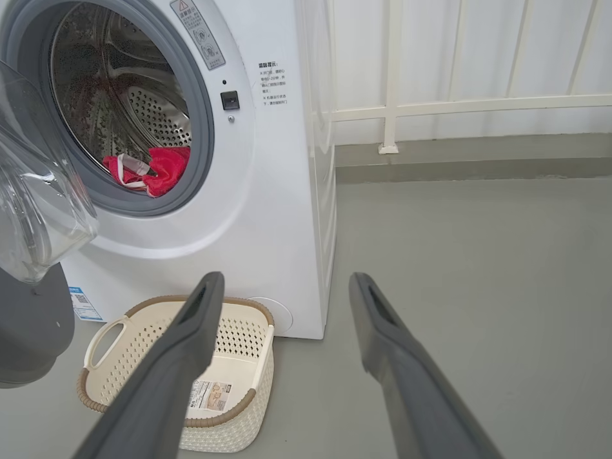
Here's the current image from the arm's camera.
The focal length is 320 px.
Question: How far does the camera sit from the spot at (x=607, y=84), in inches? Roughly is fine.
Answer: 47

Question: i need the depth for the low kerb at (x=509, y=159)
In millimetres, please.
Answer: 1191

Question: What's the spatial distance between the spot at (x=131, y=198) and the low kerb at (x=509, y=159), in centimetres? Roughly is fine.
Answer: 122

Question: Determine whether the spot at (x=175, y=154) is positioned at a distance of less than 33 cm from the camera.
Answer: No

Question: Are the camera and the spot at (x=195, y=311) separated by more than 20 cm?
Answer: No

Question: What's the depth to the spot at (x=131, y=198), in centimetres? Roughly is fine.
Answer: 56

